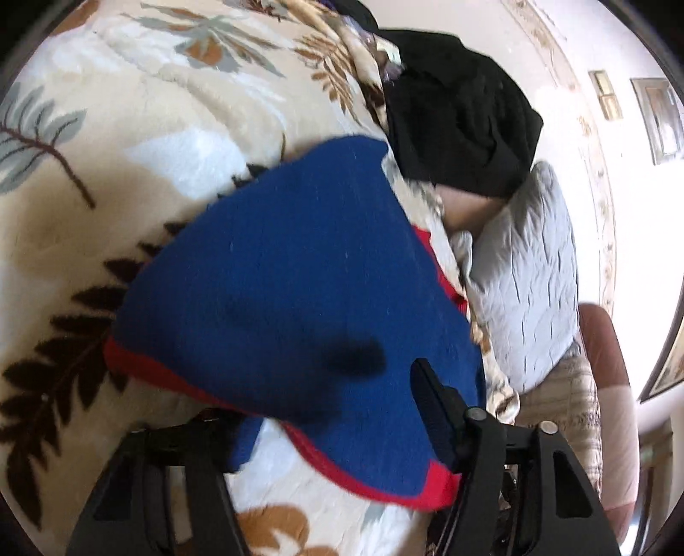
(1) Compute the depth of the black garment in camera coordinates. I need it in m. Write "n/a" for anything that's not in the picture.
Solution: 0.337
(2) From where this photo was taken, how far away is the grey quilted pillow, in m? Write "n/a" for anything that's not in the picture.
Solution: 0.409
